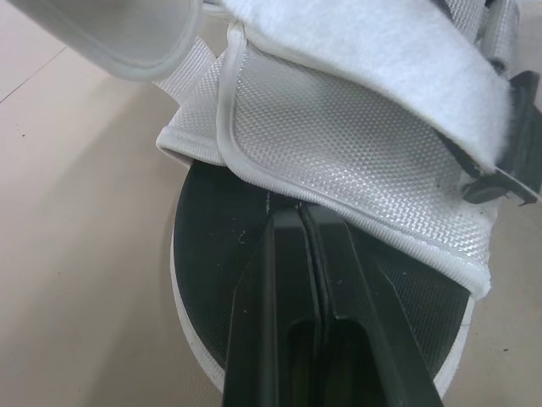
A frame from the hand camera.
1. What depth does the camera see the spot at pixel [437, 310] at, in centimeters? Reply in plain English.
Relative to the camera, the spot at pixel [437, 310] sits at a depth of 8.3 centimetres.
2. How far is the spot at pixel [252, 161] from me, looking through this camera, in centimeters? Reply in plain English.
Seen from the camera, the spot at pixel [252, 161] lies at a depth of 9.0 centimetres.
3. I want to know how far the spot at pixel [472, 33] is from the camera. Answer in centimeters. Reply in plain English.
The distance between the lens and the spot at pixel [472, 33] is 9.6 centimetres.
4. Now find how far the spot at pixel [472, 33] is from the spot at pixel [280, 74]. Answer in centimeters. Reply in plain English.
The spot at pixel [472, 33] lies at a distance from the spot at pixel [280, 74] of about 5.9 centimetres.
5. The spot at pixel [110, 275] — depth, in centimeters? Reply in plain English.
The distance from the camera to the spot at pixel [110, 275] is 11.9 centimetres.
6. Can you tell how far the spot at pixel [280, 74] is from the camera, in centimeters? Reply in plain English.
The camera sees the spot at pixel [280, 74] at a depth of 9.4 centimetres.
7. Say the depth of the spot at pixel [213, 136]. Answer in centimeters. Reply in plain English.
The camera depth at the spot at pixel [213, 136] is 10.2 centimetres.
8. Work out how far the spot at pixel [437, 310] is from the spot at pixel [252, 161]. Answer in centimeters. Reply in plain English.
The vector from the spot at pixel [437, 310] to the spot at pixel [252, 161] has a length of 6.1 centimetres.
